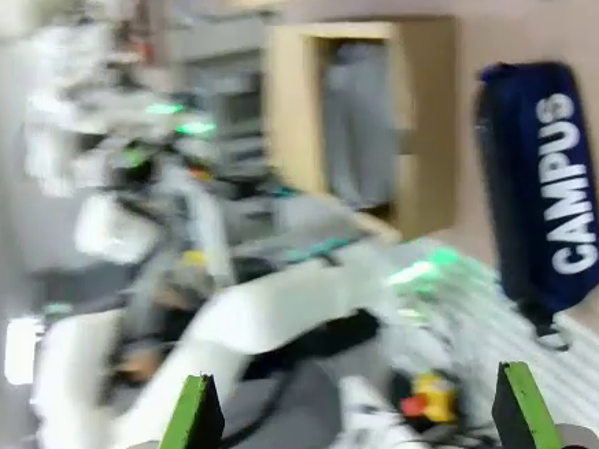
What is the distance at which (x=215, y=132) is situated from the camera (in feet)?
7.36

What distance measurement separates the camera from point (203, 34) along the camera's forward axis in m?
3.32

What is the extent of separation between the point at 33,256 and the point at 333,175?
6130 mm

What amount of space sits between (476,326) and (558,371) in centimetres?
18.6

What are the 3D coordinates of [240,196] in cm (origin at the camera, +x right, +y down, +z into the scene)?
(-28.2, -13.5, 237.8)

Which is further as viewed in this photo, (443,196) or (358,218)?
(358,218)

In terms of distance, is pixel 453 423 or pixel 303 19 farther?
pixel 453 423

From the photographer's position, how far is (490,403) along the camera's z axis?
81.8 cm

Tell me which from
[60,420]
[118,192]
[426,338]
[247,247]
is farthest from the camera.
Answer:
[247,247]

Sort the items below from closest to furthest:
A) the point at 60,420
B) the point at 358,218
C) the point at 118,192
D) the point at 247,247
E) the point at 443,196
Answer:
the point at 443,196
the point at 358,218
the point at 60,420
the point at 118,192
the point at 247,247

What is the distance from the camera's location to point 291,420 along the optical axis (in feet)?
12.29

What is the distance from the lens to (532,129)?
1.192ft

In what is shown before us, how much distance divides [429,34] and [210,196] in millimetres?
2050

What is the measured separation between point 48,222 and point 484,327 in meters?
6.02

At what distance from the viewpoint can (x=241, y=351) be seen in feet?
2.50

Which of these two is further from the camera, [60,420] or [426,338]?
[426,338]

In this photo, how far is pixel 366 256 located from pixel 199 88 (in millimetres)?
1655

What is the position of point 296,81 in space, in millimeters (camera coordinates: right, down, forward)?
(-5, -198, 673)

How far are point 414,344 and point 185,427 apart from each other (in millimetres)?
958

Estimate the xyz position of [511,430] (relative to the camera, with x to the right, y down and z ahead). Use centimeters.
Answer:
(5.3, 5.2, 11.1)

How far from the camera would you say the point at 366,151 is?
58.5 centimetres

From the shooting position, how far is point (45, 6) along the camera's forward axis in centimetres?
523.9

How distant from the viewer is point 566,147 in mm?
367
